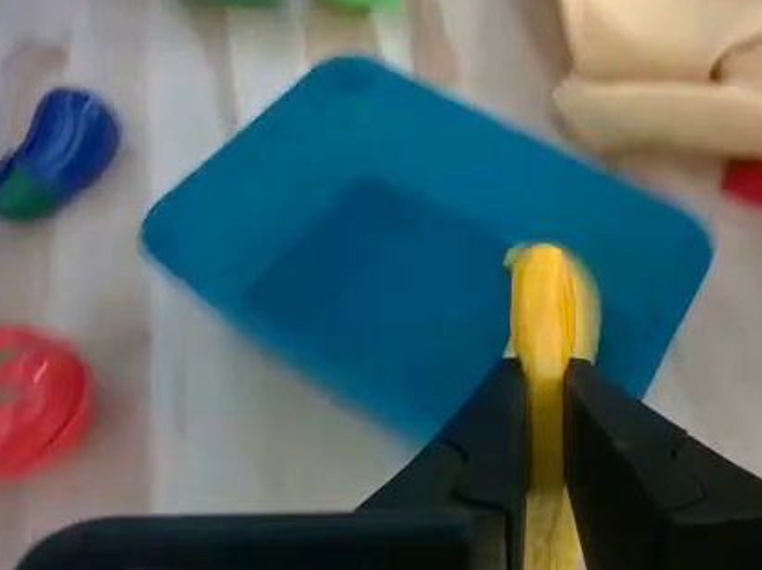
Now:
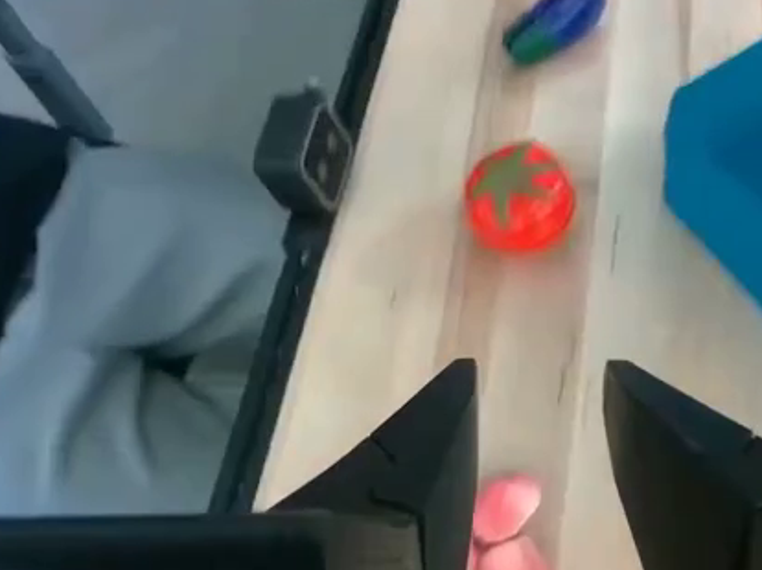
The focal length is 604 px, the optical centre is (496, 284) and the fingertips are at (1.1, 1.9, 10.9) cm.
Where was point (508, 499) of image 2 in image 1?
out of view
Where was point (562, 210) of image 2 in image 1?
[62, 398]
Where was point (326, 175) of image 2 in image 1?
out of view
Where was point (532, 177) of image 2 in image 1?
out of view
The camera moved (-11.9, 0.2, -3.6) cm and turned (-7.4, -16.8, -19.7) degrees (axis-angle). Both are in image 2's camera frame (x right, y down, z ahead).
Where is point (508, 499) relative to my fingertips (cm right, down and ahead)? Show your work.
Match in image 1: out of view, so can't triangulate
Estimated depth: about 25.2 cm
Right of the camera = (x - centre x) * depth / focal length = (508 - 496) * 25.2 / 604 = 0.5 cm
Down from the camera = (y - centre y) * depth / focal length = (499 - 284) * 25.2 / 604 = 9.0 cm
Offset = (right, down, depth) - fingertips = (0.5, 9.0, 25.2) - (1.1, 1.9, 10.9) = (-0.6, 7.1, 14.3) cm
Is that point where the fingertips would close? no
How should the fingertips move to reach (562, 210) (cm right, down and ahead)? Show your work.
Match in image 1: (62, 398)
Lens distortion: small
Corrected for the turn = (62, 398) rotated by (7.4, 16.8, 19.7) degrees = (289, 206)
Shift in x = 289 - 562 = -273 px
Pixels from centre = 289 - 496 = -207 px
Depth = (focal length * move right - pixels from centre * move ahead) / shift = (604 * (-11.9) - (-207) * (-3.6)) / (-273) = (-7187.6 - 745.2) / (-273) = -7932.8 / (-273) = 29.1 cm
Right of the camera = (x - centre x) * depth / focal length = (562 - 496) * 29.1 / 604 = 3.2 cm
Down from the camera = (y - centre y) * depth / focal length = (210 - 284) * 29.1 / 604 = -3.6 cm
Offset = (right, down, depth) - fingertips = (3.2, -3.6, 29.1) - (1.1, 1.9, 10.9) = (2.1, -5.5, 18.2) cm
Is that point where the fingertips would close? no
